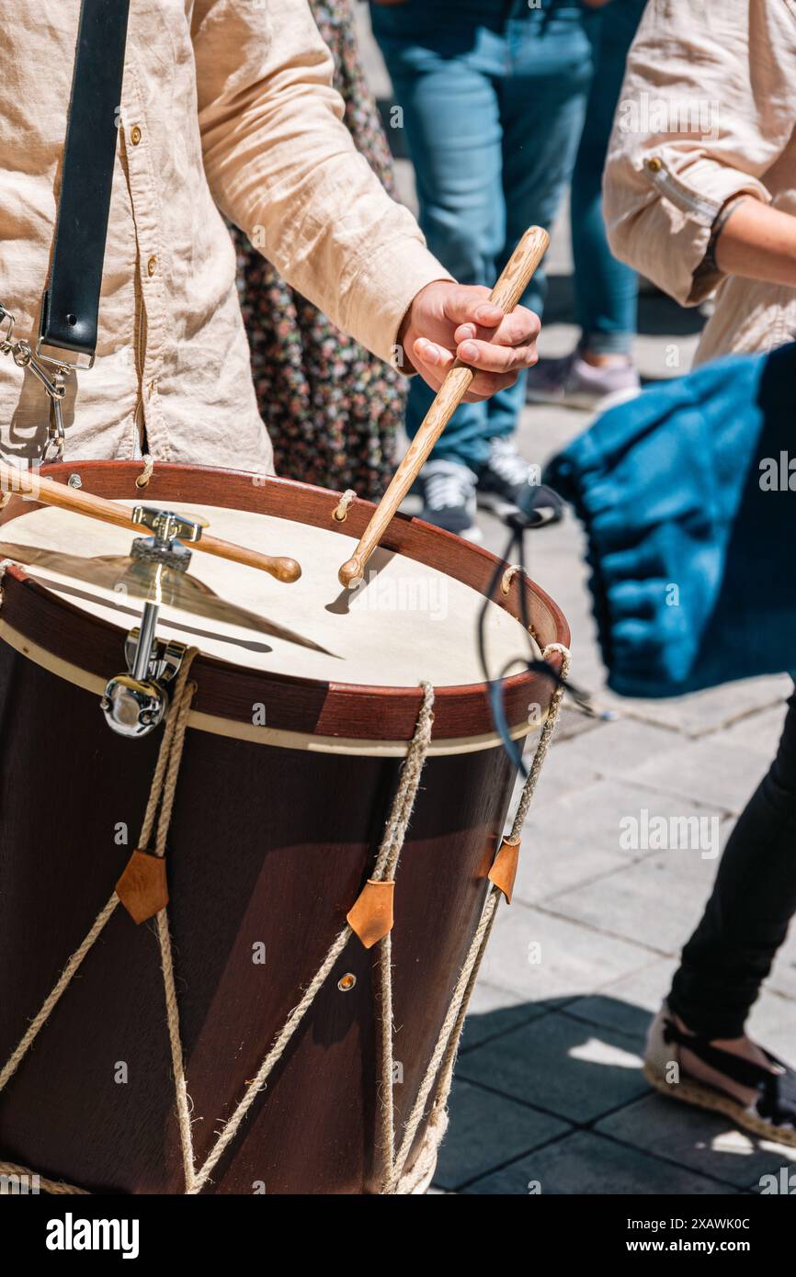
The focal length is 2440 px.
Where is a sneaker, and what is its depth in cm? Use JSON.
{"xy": [582, 383], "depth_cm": 462.4}
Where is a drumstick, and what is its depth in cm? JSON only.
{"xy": [445, 405], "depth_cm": 184.8}
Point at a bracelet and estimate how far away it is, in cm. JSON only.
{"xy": [717, 232], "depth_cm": 213.0}
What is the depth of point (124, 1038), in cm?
174.1
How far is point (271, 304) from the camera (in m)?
2.798
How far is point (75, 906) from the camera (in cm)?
172.8
